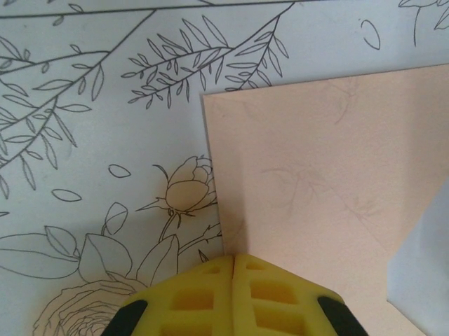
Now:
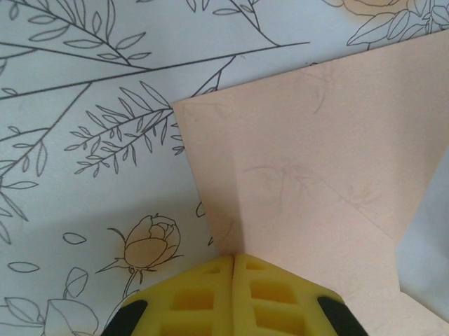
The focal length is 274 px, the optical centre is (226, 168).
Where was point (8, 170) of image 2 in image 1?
[64, 90]
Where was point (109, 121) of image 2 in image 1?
[167, 52]
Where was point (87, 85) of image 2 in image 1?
[151, 11]
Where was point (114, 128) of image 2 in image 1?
[172, 60]
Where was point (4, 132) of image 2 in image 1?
[65, 50]
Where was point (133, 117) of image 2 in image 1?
[191, 52]
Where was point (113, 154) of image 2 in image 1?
[167, 87]
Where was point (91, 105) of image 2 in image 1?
[153, 33]
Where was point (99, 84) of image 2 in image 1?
[163, 12]
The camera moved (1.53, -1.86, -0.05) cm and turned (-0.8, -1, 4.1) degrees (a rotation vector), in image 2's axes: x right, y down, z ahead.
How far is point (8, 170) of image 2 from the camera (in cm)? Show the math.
Match in image 1: (64, 90)
Lens distortion: small
Corrected for the turn = (64, 90) rotated by (0.8, 1, -4.1) degrees = (65, 98)
Shift in y = 98 - 170 = -72 px
Pixels from centre = 98 - 168 = -70 px
Depth = (focal length * move down - pixels from centre * move ahead) / shift = (274 * (-1.86) - (-70) * (-0.05)) / (-72) = (-509.64 - 3.5) / (-72) = -513.14 / (-72) = 7.1 cm
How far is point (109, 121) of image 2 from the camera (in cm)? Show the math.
Match in image 1: (167, 52)
Lens distortion: small
Corrected for the turn = (167, 52) rotated by (0.8, 1, -4.1) degrees = (163, 52)
Shift in y = 52 - 121 = -69 px
Pixels from centre = 52 - 168 = -116 px
Depth = (focal length * move down - pixels from centre * move ahead) / shift = (274 * (-1.86) - (-116) * (-0.05)) / (-69) = (-509.64 - 5.8) / (-69) = -515.44 / (-69) = 7.5 cm
